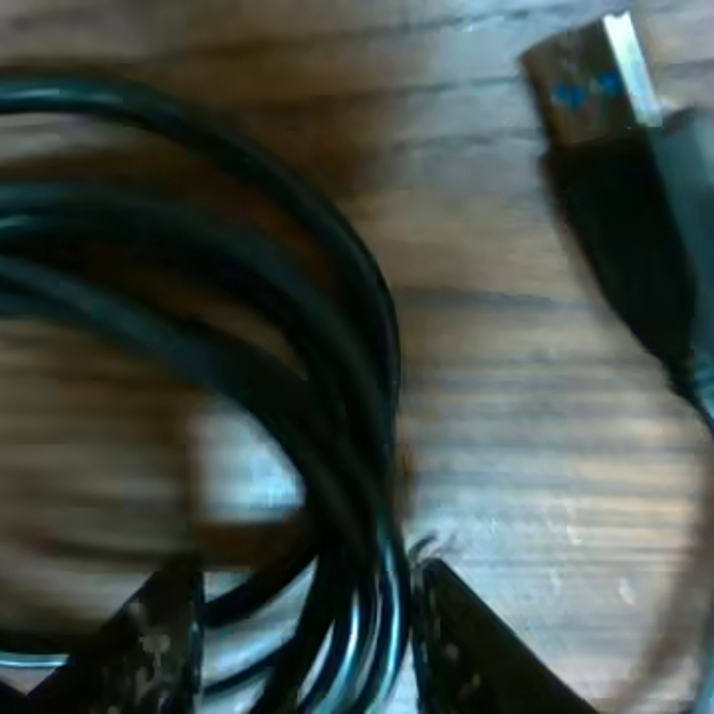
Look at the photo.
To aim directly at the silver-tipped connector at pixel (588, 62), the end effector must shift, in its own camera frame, up.
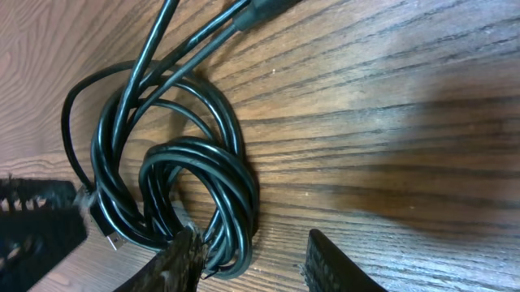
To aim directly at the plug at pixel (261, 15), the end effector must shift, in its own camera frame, up.
